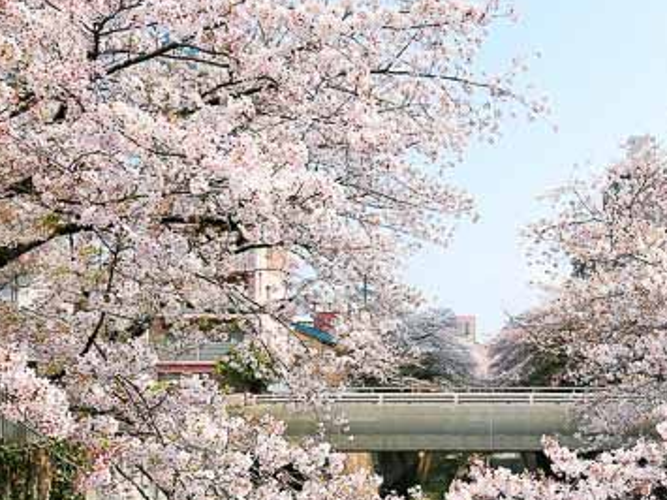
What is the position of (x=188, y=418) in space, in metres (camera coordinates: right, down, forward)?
(-1.29, 1.60, 6.86)

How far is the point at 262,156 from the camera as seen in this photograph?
5.52 meters

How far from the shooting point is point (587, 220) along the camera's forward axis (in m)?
14.8

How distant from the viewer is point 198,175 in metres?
5.18

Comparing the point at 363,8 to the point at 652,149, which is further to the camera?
the point at 652,149

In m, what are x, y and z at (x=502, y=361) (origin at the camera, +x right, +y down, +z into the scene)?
(10.22, 6.71, 41.26)

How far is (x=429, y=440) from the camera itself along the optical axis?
45.2 ft

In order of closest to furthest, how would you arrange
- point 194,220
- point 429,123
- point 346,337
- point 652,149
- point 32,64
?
point 32,64
point 194,220
point 429,123
point 346,337
point 652,149

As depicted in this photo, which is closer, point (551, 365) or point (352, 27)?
point (352, 27)

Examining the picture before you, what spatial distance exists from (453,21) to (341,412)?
8.26 metres

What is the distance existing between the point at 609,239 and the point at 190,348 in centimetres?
736

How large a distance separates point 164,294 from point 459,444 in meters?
8.74

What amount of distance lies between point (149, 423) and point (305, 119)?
2.94m

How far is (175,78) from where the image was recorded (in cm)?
718

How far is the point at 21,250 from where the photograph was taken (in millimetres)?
6061

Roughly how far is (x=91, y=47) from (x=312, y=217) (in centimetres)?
191

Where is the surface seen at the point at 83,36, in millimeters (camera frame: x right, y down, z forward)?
(-1604, -1377, 5596)

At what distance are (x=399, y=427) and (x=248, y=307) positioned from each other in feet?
26.9

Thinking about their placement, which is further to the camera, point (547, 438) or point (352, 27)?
point (547, 438)

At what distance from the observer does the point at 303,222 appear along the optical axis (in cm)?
599

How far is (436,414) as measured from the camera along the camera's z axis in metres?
13.9

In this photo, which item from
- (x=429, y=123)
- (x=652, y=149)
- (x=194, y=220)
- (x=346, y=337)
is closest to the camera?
(x=194, y=220)

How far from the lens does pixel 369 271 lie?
761 cm
